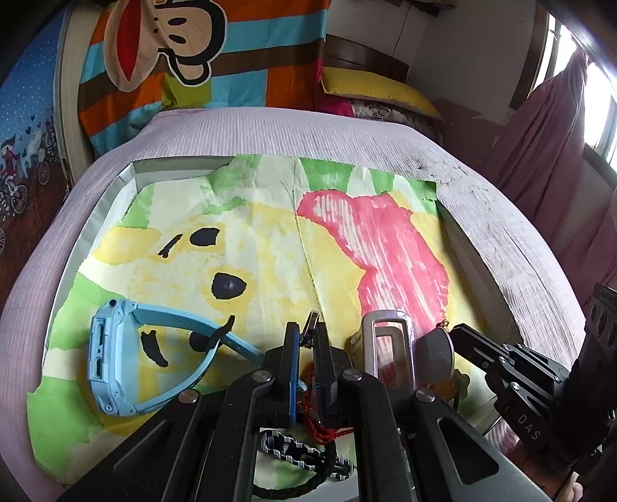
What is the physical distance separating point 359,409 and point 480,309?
0.221 meters

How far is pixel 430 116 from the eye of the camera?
3.089ft

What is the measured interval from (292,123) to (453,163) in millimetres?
329

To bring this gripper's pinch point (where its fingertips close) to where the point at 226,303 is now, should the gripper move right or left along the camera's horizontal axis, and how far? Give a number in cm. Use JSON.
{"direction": "left", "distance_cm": 4.9}

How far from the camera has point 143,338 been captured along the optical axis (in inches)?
4.43

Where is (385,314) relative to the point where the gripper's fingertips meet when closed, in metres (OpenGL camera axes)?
(0.048, 0.008, -0.002)

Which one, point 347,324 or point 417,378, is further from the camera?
point 347,324

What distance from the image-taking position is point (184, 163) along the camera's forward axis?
7.14 inches

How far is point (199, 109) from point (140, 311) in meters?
1.073

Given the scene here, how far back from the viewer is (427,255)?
0.228m

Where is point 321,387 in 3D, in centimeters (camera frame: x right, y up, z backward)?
(0.6, -4.2, -7.6)

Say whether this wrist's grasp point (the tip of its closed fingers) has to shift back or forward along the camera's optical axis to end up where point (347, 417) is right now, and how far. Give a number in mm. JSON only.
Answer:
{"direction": "back", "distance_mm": 62}

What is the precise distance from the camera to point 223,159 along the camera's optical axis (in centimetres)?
19.0

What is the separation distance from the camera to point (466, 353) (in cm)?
13.5

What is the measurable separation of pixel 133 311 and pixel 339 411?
10.1 centimetres

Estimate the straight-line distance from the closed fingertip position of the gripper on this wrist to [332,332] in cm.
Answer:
2.8

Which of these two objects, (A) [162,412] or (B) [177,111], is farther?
(B) [177,111]

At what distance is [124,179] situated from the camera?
15.1 cm

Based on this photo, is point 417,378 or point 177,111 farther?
point 177,111

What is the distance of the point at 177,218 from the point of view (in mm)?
170

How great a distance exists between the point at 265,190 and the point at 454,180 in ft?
1.125

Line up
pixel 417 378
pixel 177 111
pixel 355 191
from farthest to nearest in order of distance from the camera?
pixel 177 111
pixel 355 191
pixel 417 378

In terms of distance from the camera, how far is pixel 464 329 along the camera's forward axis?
144 mm

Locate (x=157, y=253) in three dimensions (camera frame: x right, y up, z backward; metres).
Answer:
(-0.107, 0.011, -0.148)

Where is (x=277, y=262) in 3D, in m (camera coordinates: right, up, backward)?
(-0.020, 0.005, -0.175)

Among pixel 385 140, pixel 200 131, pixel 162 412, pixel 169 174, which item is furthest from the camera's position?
pixel 385 140

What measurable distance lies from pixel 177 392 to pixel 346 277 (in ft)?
0.467
